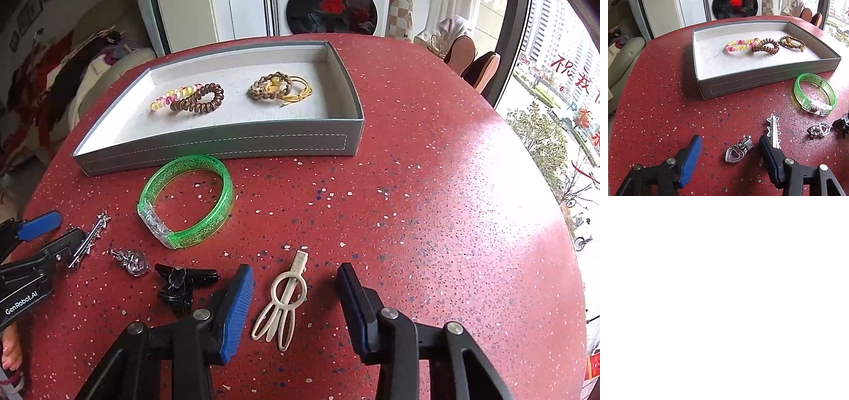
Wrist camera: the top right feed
Comparing how far pixel 743,146 and the table located at 659,93 are from the camera, the nearer is pixel 743,146.
The heart pendant located at 736,153 has a depth from the camera of 4 inches.
The depth of pixel 752,191 is 4 inches.
Seen from the camera, pixel 822,142 lies at a depth of 4 inches.
From where the picture was taken, pixel 745,32 is about 12 inches away.
